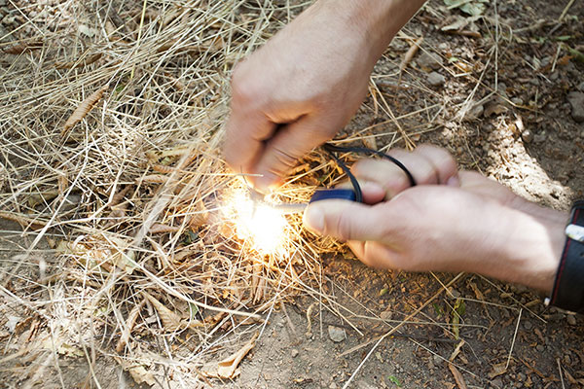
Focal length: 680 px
the point at (546, 17) camera distance:
29 inches
viewer distance to the small stick at (514, 338):
23 inches
the point at (11, 228) camera depth:
24 inches
depth of the point at (348, 33):
20 inches
depth at the point at (330, 316):
23 inches
